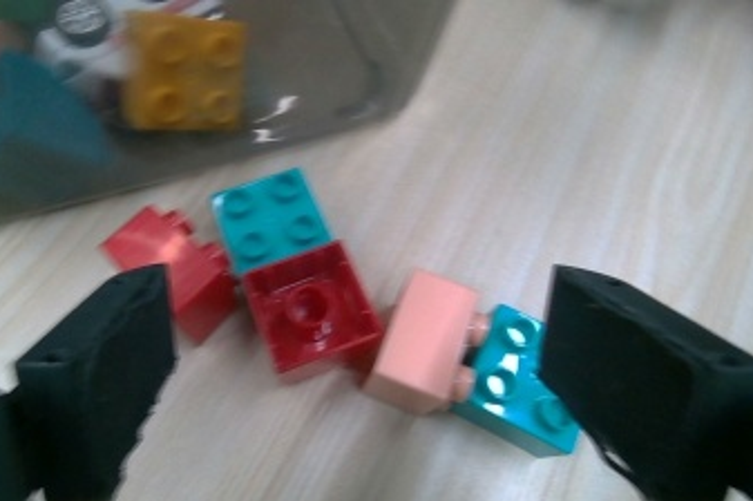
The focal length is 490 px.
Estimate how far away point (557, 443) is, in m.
0.128
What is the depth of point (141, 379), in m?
0.078
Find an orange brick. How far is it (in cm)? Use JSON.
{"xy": [188, 50], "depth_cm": 13.4}
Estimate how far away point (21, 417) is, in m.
0.062
